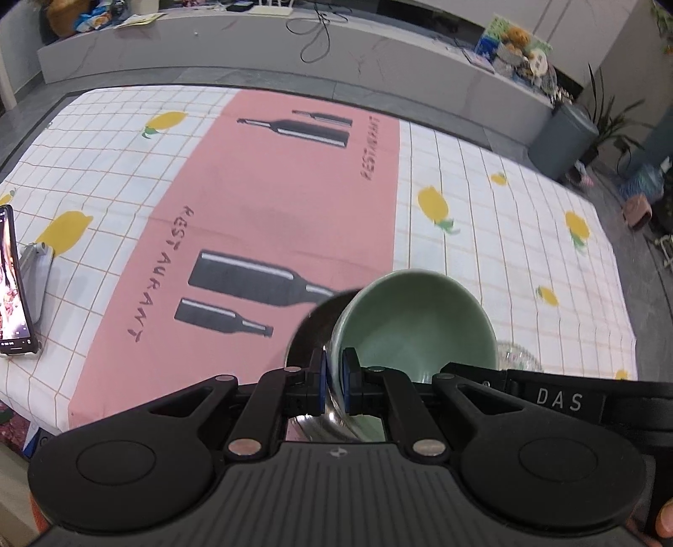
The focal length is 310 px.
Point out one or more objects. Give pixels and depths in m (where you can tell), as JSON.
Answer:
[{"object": "pale green bowl", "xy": [414, 320], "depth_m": 0.178}, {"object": "phone", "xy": [12, 286]}, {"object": "checked lemon tablecloth", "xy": [505, 211], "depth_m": 0.441}, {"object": "grey counter", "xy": [253, 46], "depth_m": 1.102}, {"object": "pink runner", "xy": [269, 202], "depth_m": 0.355}]

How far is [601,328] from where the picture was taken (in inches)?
14.88

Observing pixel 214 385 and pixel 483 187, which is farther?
pixel 483 187

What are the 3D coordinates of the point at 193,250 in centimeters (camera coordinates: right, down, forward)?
(-15.3, -3.3, 30.8)

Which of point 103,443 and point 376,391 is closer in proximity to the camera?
point 103,443

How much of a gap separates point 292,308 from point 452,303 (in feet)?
0.562

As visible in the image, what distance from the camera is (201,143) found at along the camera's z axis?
384 millimetres

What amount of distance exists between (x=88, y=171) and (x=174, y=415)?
1.489 ft

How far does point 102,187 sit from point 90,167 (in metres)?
0.066

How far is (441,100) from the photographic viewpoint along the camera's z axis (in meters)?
1.280

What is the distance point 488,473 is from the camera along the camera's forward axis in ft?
0.156

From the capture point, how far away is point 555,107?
110.9 cm

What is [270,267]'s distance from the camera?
0.316 metres

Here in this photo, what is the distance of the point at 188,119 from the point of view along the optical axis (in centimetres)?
40.5

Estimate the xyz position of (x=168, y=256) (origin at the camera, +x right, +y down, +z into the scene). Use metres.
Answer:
(-0.179, -0.026, 0.298)

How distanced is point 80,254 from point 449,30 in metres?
1.777

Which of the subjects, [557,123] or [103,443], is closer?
[103,443]

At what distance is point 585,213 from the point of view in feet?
1.721
